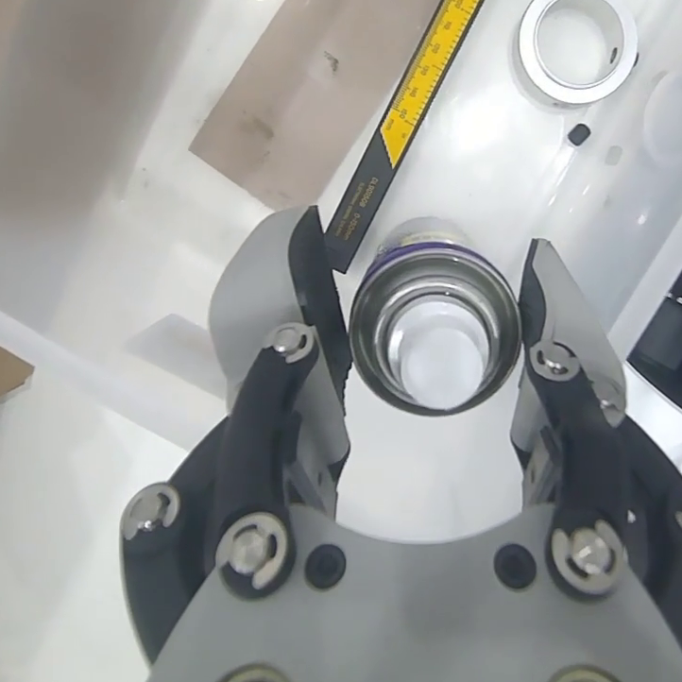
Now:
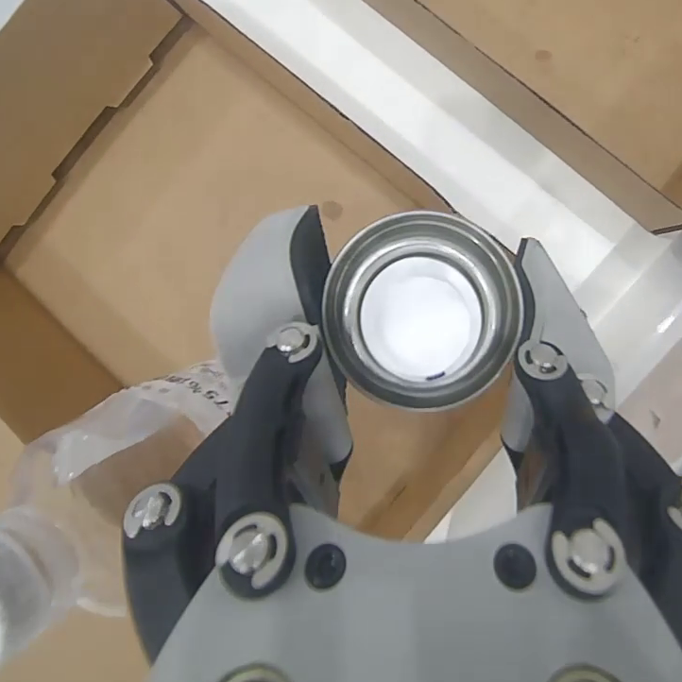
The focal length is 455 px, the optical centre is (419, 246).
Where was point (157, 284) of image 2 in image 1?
out of view
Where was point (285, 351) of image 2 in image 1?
on the gripper
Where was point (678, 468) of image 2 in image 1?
[376, 117]
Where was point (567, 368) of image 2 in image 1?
on the gripper
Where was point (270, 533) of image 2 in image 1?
on the gripper
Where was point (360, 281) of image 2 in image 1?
moved
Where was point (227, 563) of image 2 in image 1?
on the gripper
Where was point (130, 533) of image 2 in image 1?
on the gripper
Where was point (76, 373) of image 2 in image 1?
out of view
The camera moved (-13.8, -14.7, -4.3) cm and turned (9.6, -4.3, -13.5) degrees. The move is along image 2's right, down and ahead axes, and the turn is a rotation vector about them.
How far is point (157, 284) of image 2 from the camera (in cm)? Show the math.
In image 1: out of view, so can't triangulate
Depth by eye ≈ 27.3 cm
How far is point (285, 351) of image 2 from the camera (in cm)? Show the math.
In image 1: it moves with the camera, so can't triangulate
Depth by eye ≈ 9.5 cm
